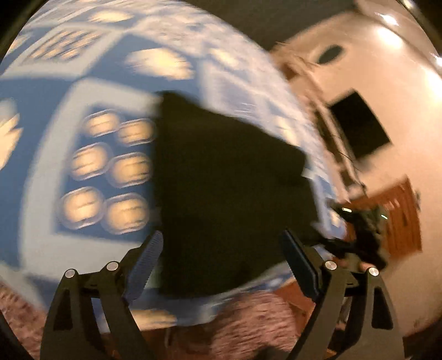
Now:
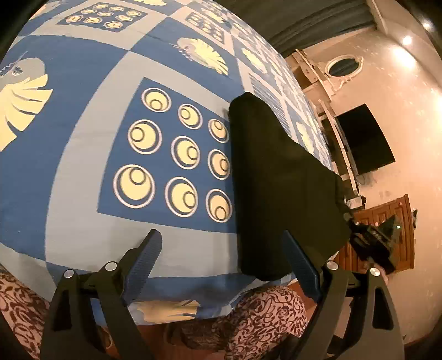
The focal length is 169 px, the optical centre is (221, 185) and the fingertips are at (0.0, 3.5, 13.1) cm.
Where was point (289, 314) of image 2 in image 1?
[268, 323]
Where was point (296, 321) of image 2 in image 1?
[277, 331]
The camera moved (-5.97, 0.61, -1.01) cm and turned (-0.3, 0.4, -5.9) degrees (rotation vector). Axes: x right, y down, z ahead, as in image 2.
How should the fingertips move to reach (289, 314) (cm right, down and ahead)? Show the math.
Same point in image 1: (268, 323)
Lens distortion: too large to triangulate
Depth: about 19.8 cm
Right of the camera: about 11.0 cm
Down from the camera: about 20.9 cm
Offset = (right, down, depth) - fingertips = (11.0, 20.9, 19.8) - (0.0, 3.5, 13.1) = (11.0, 17.4, 6.7) cm
Between the fingers? no
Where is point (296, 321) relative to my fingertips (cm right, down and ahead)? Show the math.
Same point in image 1: (277, 331)
Lens distortion: too large to triangulate
Depth: about 18.9 cm
Right of the camera: about 12.2 cm
Down from the camera: about 22.4 cm
Offset = (right, down, depth) - fingertips = (12.2, 22.4, 18.9) - (0.0, 3.5, 13.1) = (12.2, 18.9, 5.8) cm
Between the fingers? no
